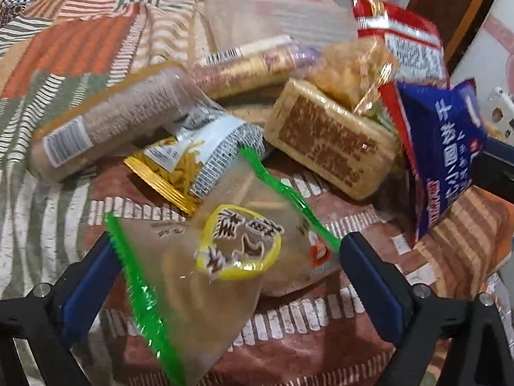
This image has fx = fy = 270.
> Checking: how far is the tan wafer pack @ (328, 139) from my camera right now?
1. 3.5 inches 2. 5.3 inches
2.
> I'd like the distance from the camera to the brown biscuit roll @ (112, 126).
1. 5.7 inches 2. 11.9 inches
1.
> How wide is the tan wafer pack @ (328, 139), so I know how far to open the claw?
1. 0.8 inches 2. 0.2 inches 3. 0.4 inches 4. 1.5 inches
4.
